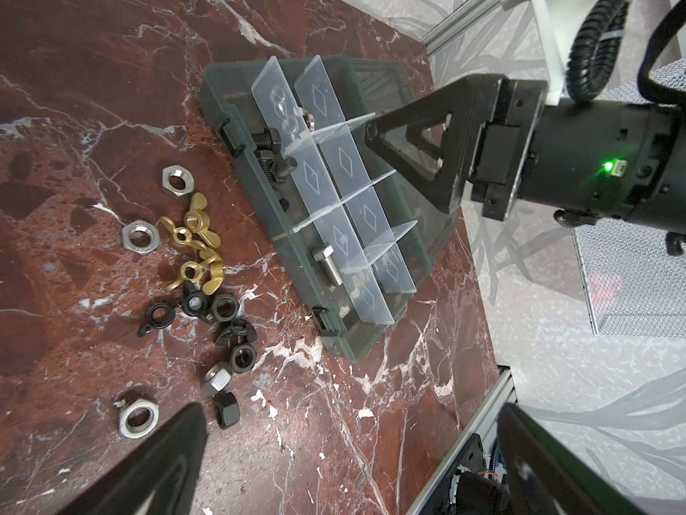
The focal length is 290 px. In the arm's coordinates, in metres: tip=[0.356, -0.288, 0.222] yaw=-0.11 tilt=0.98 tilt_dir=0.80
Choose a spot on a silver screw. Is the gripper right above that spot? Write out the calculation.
Silver screw: at (323, 254)
Spot straight below the gripper: (181, 371)
Offset right in the picture ≈ 0.122 m
Offset up in the picture ≈ 0.109 m
Picture right, in the arm's axes = (cos(yaw), sin(yaw)) = (cos(-0.11), sin(-0.11)) = (0.994, -0.110)
Picture up, in the arm's axes = (-sin(yaw), cos(yaw)) = (0.110, 0.994)
Move = offset right * picture right + offset up * picture up = 0.122 * (0.994, -0.110) + 0.109 * (0.110, 0.994) = (0.133, 0.095) m
Target = tip + move = (0.356, -0.288) + (0.133, 0.095) = (0.489, -0.193) m
Length of the move = sqrt(0.133^2 + 0.095^2) = 0.163 m
Lined up (within 0.02 m)? 0.163 >= 0.02, so no
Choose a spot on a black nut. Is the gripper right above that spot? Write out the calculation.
Black nut: at (226, 399)
Spot straight below the gripper: (181, 371)
Offset right in the picture ≈ 0.033 m
Offset up in the picture ≈ -0.023 m
Picture right, in the arm's axes = (cos(yaw), sin(yaw)) = (cos(-0.11), sin(-0.11)) = (0.994, -0.110)
Picture up, in the arm's axes = (-sin(yaw), cos(yaw)) = (0.110, 0.994)
Move = offset right * picture right + offset up * picture up = 0.033 * (0.994, -0.110) + (-0.023) * (0.110, 0.994) = (0.030, -0.026) m
Target = tip + move = (0.356, -0.288) + (0.030, -0.026) = (0.386, -0.314) m
Length of the move = sqrt(0.030^2 + (-0.026)^2) = 0.040 m
Lined up (within 0.02 m)? 0.040 >= 0.02, so no
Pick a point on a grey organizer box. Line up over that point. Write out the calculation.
Grey organizer box: at (377, 210)
Spot straight below the gripper: (181, 371)
Offset right in the picture ≈ 0.184 m
Offset up in the picture ≈ 0.168 m
Picture right, in the arm's axes = (cos(yaw), sin(yaw)) = (cos(-0.11), sin(-0.11)) = (0.994, -0.110)
Picture up, in the arm's axes = (-sin(yaw), cos(yaw)) = (0.110, 0.994)
Move = offset right * picture right + offset up * picture up = 0.184 * (0.994, -0.110) + 0.168 * (0.110, 0.994) = (0.201, 0.147) m
Target = tip + move = (0.356, -0.288) + (0.201, 0.147) = (0.557, -0.141) m
Length of the move = sqrt(0.201^2 + 0.147^2) = 0.249 m
Lined up before the move (within 0.02 m)? 0.249 >= 0.02, so no
